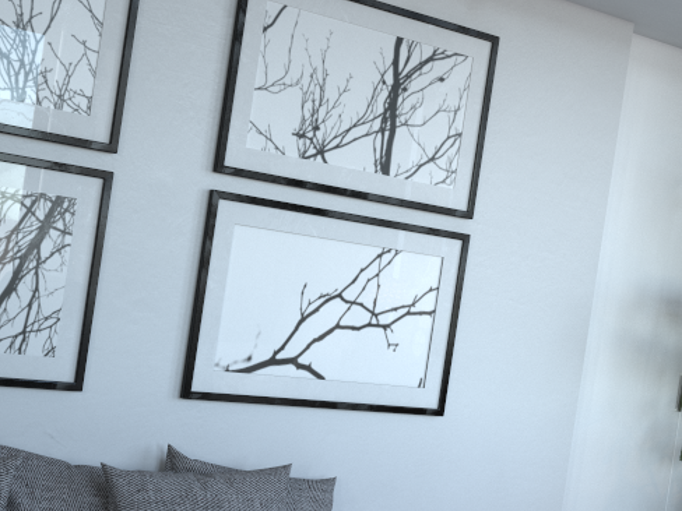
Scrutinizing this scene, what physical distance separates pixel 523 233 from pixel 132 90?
123 cm

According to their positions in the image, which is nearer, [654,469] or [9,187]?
[9,187]

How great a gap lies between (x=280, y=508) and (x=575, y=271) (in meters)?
1.26

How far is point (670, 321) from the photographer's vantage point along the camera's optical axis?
4.07 metres

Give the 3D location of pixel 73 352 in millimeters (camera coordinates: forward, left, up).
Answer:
(2962, 620, -228)

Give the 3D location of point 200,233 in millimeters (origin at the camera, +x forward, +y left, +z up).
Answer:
(3116, 344, 52)

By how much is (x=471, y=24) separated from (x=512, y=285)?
2.49 ft

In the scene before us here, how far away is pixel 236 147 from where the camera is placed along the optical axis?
3.13m

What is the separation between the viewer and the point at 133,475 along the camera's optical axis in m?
2.84

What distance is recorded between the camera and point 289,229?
10.6 feet

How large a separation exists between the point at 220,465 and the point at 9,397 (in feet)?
1.76

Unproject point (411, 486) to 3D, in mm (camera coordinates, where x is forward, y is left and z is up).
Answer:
(3477, -199, -653)

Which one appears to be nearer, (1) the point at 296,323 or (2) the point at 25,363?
(2) the point at 25,363

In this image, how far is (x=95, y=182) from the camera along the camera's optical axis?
2963mm

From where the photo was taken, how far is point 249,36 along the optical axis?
313 cm

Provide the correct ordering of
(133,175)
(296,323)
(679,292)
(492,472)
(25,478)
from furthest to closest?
(679,292)
(492,472)
(296,323)
(133,175)
(25,478)

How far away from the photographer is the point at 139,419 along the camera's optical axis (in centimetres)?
307

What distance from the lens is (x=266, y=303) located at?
3.20 meters

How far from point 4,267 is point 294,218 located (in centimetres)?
73

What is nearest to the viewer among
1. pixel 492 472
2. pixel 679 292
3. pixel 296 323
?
pixel 296 323

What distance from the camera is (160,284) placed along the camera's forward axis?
10.1ft

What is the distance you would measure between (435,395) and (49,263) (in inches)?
45.1

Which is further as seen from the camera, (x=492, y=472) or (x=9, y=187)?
(x=492, y=472)
